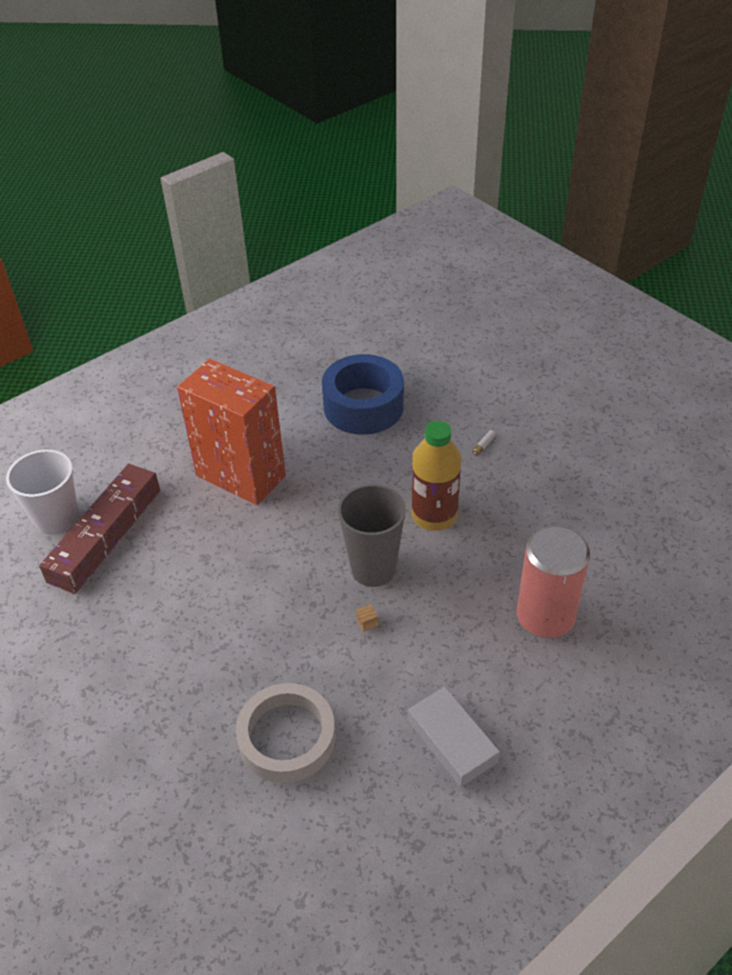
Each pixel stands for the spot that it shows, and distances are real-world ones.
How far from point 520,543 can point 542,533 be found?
150 millimetres

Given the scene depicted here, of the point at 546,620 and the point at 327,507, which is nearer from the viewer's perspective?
the point at 546,620

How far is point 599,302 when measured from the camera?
1.513 meters

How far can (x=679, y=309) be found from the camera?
9.239 feet

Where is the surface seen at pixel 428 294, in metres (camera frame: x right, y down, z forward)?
(0.097, -0.300, 1.536)

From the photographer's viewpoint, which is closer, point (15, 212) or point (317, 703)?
point (317, 703)

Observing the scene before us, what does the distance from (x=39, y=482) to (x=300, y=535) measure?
1.088 feet

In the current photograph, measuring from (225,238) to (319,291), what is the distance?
124.9 cm

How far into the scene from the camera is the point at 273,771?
38.37 inches

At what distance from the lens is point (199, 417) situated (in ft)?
3.885

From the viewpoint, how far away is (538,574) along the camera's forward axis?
3.362ft

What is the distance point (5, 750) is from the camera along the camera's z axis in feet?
3.351

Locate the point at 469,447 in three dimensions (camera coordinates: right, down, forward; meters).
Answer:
(0.137, -0.052, 1.306)

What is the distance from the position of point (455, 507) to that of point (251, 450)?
254 millimetres

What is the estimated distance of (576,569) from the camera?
1.013 meters

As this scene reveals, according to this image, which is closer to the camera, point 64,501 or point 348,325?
point 64,501

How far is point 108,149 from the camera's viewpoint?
138.64 inches

